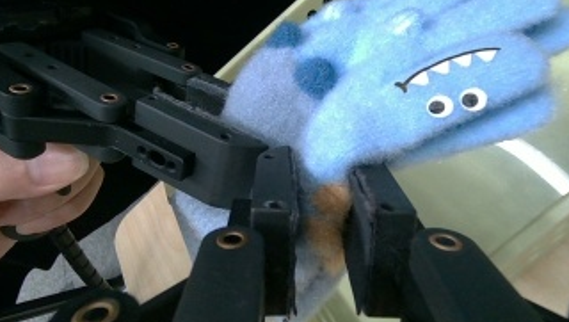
Prompt: Is the camera more than 20 centimetres away from the spot at <320, 72>?
Response: Nope

Prompt: Which of the spot at <477, 84> and the spot at <36, 13> is at the greater distance from the camera?
Response: The spot at <36, 13>

Prompt: What depth does the camera see the spot at <393, 310> at?
Response: 7.2 centimetres

